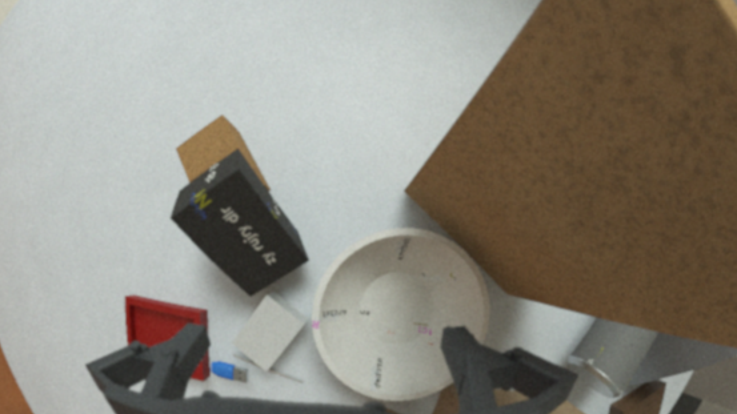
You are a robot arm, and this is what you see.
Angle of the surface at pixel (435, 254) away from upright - 34 degrees
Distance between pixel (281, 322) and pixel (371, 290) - 69 millimetres
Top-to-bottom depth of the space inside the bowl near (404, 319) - 36 millimetres
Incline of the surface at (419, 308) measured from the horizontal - 0 degrees
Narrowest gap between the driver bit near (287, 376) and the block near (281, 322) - 4 millimetres
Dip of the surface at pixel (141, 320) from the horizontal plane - 2 degrees
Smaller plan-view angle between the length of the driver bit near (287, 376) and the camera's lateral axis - 17 degrees
